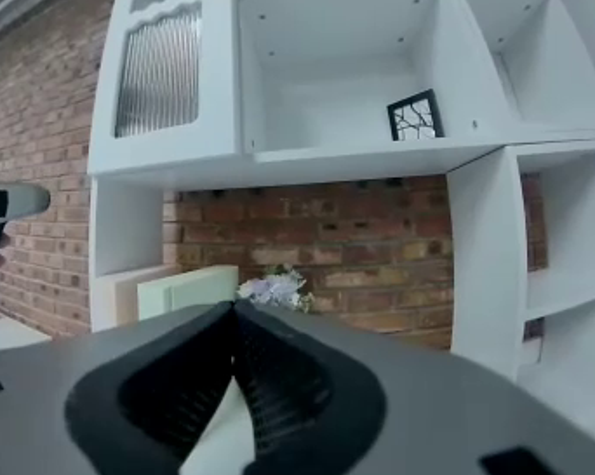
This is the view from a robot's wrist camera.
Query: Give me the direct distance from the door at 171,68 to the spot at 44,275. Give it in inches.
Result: Around 36.3 in.
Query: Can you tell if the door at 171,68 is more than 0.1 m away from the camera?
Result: yes
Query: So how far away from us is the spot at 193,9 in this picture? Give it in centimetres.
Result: 31.8 cm, roughly.
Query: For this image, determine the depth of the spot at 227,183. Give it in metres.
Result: The spot at 227,183 sits about 0.552 m away.
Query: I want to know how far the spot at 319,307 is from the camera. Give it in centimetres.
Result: Maybe 66.9 cm.
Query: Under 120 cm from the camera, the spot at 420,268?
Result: yes
